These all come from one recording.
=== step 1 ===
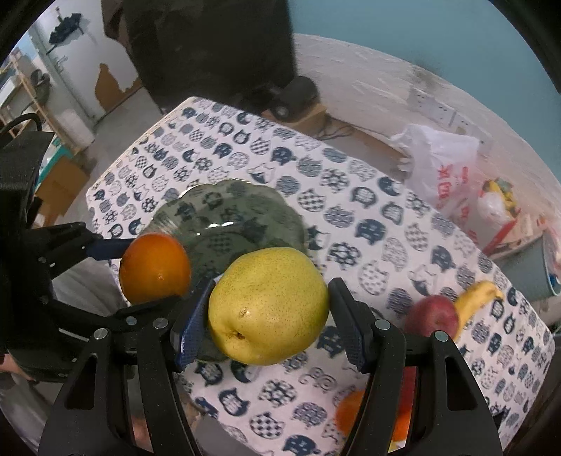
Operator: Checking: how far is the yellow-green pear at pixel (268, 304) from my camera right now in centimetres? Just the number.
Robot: 8.5
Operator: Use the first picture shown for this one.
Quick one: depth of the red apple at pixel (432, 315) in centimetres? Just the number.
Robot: 16.8
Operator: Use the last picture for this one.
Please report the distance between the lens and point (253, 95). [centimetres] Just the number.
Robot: 74.0
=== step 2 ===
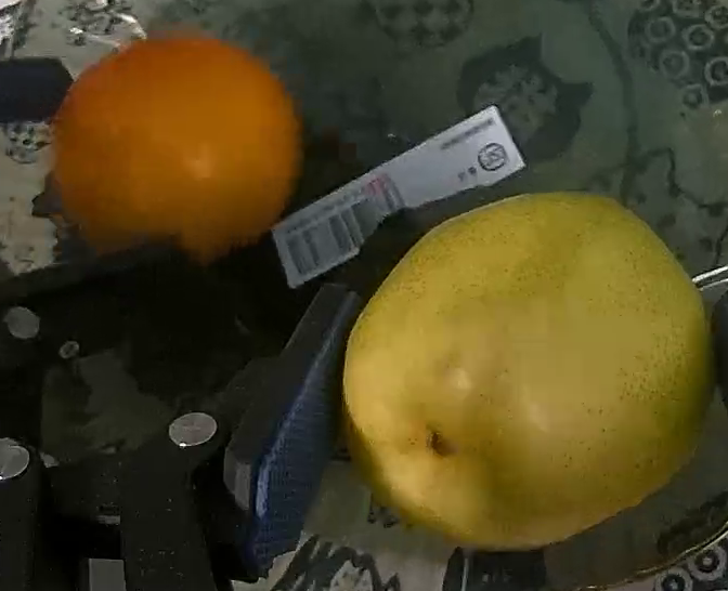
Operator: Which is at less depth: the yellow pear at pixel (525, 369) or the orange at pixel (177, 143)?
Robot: yellow pear
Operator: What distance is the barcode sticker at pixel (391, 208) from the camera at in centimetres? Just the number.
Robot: 18.6
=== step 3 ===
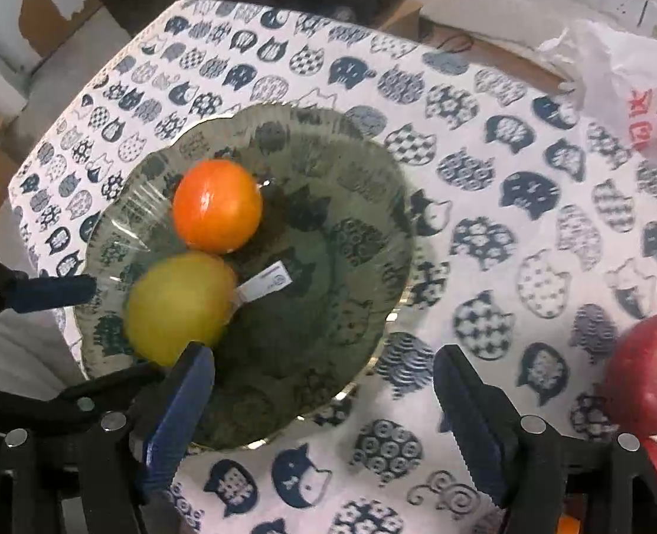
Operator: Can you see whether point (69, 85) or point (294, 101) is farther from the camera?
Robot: point (69, 85)
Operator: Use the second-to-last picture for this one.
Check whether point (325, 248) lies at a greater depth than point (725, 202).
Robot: Yes.
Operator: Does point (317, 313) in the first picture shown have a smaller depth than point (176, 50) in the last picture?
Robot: Yes.
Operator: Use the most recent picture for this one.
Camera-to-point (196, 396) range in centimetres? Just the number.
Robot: 9.7
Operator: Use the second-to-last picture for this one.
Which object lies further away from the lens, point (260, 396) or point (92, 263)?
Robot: point (92, 263)
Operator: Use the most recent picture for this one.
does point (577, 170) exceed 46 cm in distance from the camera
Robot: No.
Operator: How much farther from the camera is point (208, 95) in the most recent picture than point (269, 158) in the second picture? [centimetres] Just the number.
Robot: 19.8
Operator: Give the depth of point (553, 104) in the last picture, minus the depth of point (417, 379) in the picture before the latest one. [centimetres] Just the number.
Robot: 12.9
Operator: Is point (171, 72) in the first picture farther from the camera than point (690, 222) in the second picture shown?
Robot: Yes.
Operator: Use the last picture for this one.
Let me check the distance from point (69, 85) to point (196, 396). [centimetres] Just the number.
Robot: 191.1
